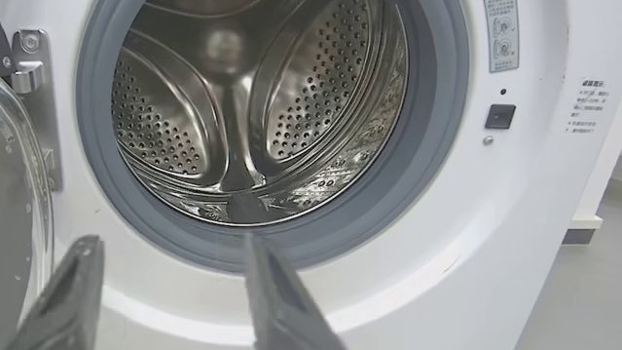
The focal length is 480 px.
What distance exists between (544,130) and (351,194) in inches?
6.91

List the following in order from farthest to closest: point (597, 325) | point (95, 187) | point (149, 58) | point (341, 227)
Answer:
point (597, 325), point (149, 58), point (341, 227), point (95, 187)

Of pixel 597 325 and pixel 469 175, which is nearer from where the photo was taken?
pixel 469 175

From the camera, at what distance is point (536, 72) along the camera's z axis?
0.483m

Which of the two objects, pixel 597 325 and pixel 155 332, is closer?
pixel 155 332

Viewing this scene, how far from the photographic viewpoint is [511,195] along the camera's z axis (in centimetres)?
51.5

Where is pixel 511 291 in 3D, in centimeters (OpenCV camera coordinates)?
(20.6, 12.4, 56.0)

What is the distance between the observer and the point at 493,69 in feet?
1.556

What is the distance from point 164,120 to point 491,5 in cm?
51.3

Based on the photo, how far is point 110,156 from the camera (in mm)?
412

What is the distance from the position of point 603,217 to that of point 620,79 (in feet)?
3.982

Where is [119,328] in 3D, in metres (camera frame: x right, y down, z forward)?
(-0.196, 0.159, 0.458)

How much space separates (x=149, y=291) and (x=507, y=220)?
1.183 ft

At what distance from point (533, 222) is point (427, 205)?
10.2cm

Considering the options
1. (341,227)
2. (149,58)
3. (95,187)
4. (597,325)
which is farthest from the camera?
(597,325)

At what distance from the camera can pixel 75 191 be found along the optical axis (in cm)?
41.2

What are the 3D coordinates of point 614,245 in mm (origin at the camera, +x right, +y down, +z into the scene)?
(751, 184, 1404)

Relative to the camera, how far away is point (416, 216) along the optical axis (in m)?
0.518

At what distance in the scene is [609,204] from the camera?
1.654 meters

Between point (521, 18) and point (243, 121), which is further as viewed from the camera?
point (243, 121)

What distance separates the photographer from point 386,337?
21.53 inches

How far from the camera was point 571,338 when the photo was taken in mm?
1012

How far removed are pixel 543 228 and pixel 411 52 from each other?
22.1 cm
